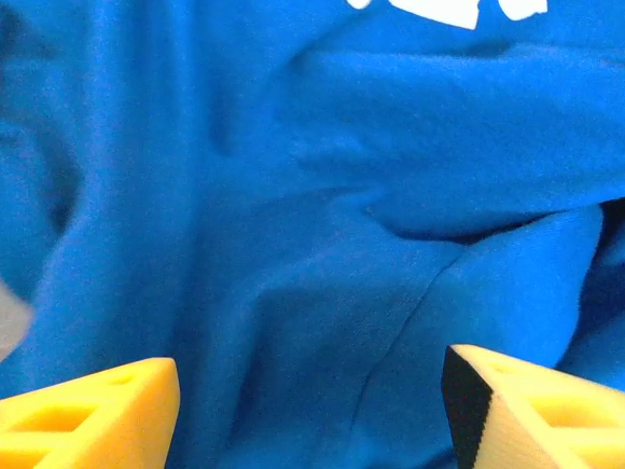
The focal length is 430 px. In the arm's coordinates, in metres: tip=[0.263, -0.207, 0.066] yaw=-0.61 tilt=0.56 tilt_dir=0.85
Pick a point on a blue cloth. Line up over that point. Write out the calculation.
Blue cloth: at (260, 173)
Where the gripper would land: (302, 337)
Error right in the image ~ -0.014 m
Error up in the image ~ 0.054 m
Image right, in the arm's axes = (cos(yaw), sin(yaw)) = (cos(-0.61), sin(-0.61)) = (0.820, -0.573)
Image up, in the arm's axes = (-sin(yaw), cos(yaw)) = (0.573, 0.820)
Move = error right * image right + error up * image up = -0.014 * (0.820, -0.573) + 0.054 * (0.573, 0.820) = (0.019, 0.052) m
Goal = tip + move = (0.263, -0.207) + (0.019, 0.052) = (0.282, -0.155) m
Length of the move = sqrt(0.019**2 + 0.052**2) = 0.055 m
Lined up to begin with (within 0.02 m)? 0.055 >= 0.02, so no
